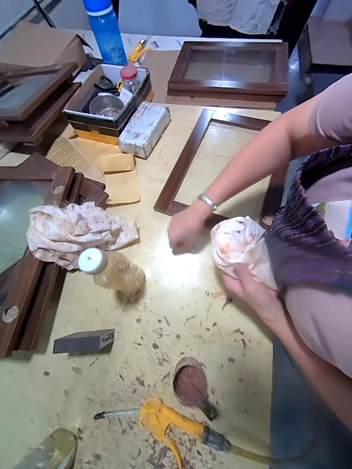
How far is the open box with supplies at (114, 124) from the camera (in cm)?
62.6
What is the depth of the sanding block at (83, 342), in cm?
35.9
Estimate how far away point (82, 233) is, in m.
0.376
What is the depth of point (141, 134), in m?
0.558
